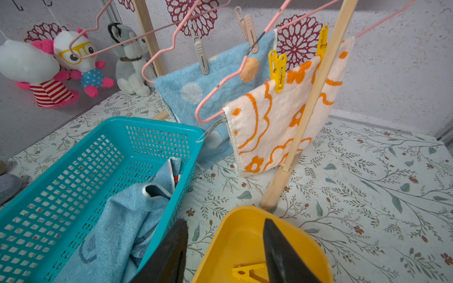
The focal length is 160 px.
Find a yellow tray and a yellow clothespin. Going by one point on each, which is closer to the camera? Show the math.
Yellow tray: at (236, 247), depth ≈ 28.4 cm
Yellow clothespin: at (277, 62), depth ≈ 21.4 cm
Compare the depths: 21.4 < 28.4
Closer to the camera: yellow clothespin
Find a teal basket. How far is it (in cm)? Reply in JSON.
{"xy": [49, 218], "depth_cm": 28.6}
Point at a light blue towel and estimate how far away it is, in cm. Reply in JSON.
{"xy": [183, 86], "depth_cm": 30.4}
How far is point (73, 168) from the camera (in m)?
0.325
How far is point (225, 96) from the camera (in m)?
0.339
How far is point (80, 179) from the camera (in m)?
0.330
